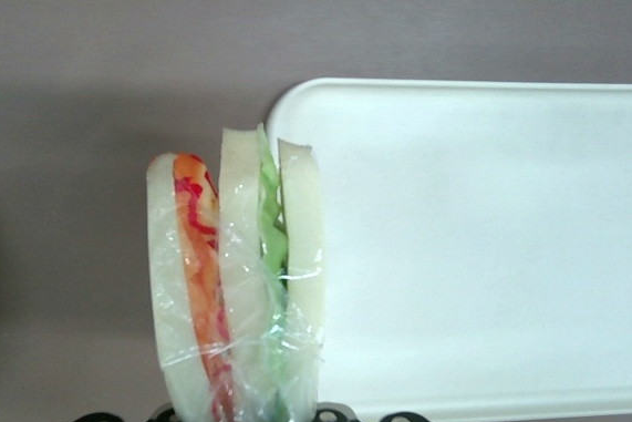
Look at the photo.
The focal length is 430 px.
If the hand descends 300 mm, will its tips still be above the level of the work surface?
no
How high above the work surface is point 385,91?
0 mm
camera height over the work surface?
272 mm
